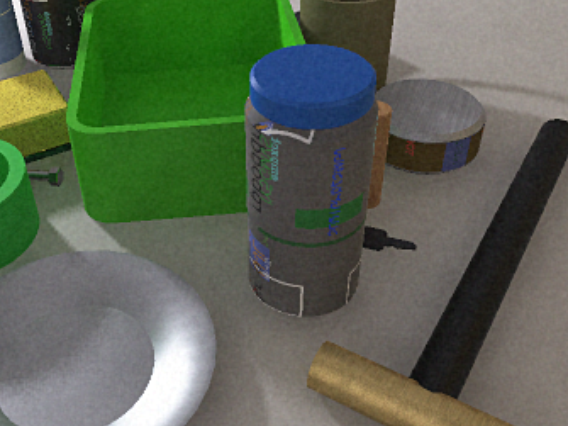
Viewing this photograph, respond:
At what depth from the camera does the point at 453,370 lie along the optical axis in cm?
36.1

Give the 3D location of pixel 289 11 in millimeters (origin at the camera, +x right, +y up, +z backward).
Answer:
(3, 163, -560)

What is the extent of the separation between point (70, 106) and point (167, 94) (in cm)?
15.9

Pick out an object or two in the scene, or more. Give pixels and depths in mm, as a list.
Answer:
- key [382, 240]: 463 mm
- can [431, 126]: 507 mm
- sponge [0, 116]: 507 mm

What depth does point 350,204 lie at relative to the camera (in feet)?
1.189

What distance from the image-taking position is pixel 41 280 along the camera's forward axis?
414 mm

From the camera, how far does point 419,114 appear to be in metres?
0.519

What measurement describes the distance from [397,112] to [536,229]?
0.124 m

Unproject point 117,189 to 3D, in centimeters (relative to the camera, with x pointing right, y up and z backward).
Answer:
(-11.1, 1.6, -45.6)

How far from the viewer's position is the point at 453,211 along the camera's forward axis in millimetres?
491

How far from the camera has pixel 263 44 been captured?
631 mm

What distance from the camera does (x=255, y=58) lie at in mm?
640

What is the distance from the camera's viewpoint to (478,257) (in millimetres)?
424
